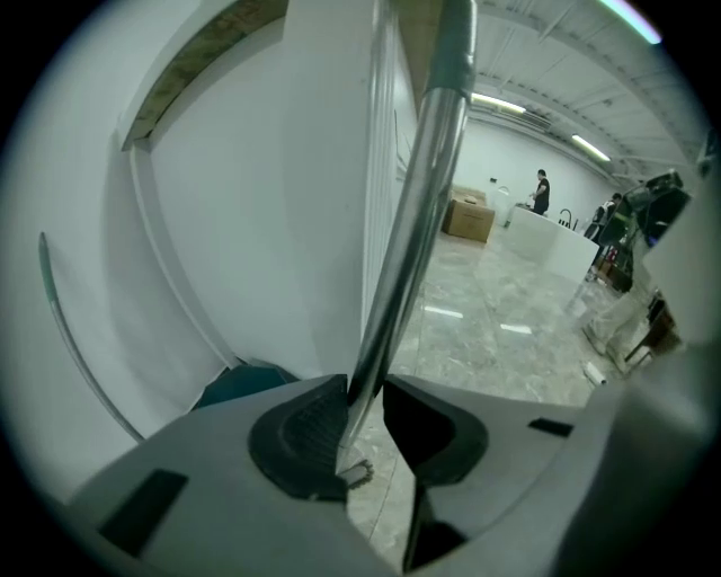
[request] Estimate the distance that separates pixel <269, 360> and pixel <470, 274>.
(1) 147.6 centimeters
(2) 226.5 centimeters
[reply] 1
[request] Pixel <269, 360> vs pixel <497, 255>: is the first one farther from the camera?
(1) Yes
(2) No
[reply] 2
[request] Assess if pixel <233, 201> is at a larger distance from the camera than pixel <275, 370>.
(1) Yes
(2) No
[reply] 2
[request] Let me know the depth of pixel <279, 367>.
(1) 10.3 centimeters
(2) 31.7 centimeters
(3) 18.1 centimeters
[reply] 2
